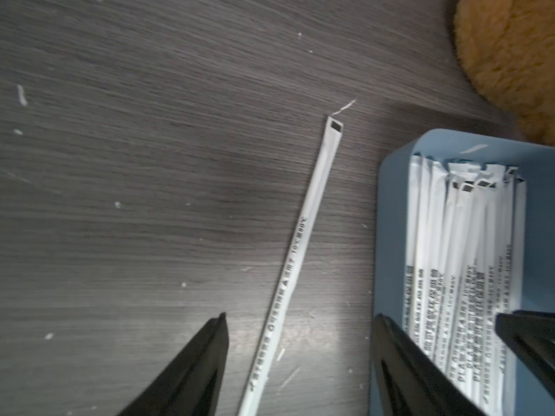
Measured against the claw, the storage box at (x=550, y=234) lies right.
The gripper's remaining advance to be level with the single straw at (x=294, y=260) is 0.067 m.
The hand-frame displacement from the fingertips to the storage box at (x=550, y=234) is 0.231 m right, 0.032 m down and 0.112 m forward.
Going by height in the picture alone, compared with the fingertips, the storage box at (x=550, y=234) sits higher.
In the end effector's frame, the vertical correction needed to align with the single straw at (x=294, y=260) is 0.021 m down.
